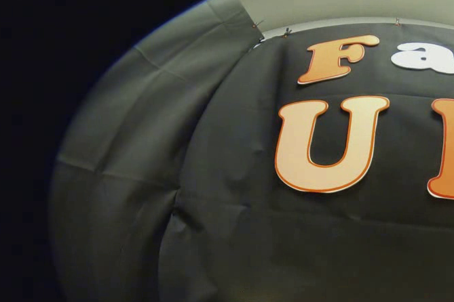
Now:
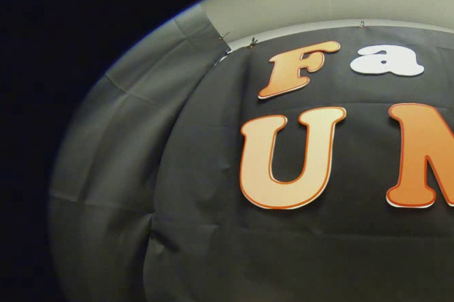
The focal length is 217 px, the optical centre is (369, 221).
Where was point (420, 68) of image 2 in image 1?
out of view
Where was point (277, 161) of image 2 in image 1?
[316, 145]
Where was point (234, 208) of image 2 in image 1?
[265, 190]
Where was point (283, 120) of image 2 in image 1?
[324, 105]
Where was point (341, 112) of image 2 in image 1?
[385, 101]
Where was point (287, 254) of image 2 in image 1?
[320, 239]
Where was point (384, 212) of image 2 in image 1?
[424, 202]
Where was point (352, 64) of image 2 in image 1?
[393, 58]
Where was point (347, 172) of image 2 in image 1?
[389, 160]
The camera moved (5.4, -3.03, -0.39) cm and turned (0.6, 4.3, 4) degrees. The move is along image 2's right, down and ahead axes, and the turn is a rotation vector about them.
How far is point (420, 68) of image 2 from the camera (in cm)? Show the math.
Match in image 1: out of view, so can't triangulate
Estimated depth ≈ 54.8 cm
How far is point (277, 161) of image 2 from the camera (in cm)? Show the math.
Match in image 1: (316, 145)
Lens distortion: too large to triangulate
Estimated depth ≈ 53.5 cm
